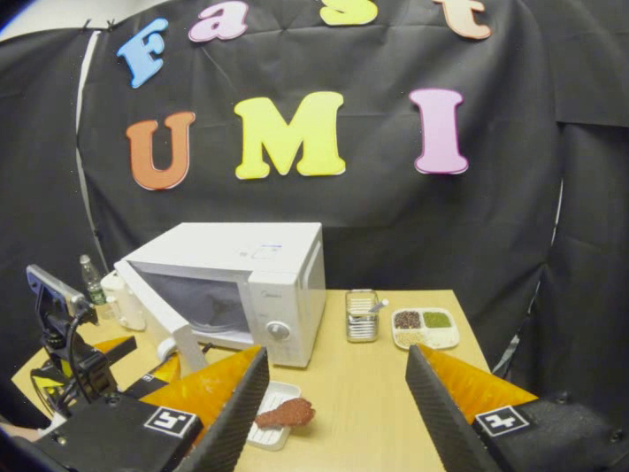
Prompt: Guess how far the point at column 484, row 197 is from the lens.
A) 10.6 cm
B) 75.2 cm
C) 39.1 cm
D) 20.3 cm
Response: B) 75.2 cm

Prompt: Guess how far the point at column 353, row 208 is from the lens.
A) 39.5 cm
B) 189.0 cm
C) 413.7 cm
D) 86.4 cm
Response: D) 86.4 cm

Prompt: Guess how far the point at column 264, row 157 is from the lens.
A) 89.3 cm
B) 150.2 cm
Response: A) 89.3 cm

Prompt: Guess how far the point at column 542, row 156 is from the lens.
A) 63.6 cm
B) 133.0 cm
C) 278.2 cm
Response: A) 63.6 cm

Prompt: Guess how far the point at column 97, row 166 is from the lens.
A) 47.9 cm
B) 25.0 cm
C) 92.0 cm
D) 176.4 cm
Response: C) 92.0 cm

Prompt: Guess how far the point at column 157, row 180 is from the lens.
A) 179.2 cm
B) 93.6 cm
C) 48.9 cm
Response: B) 93.6 cm

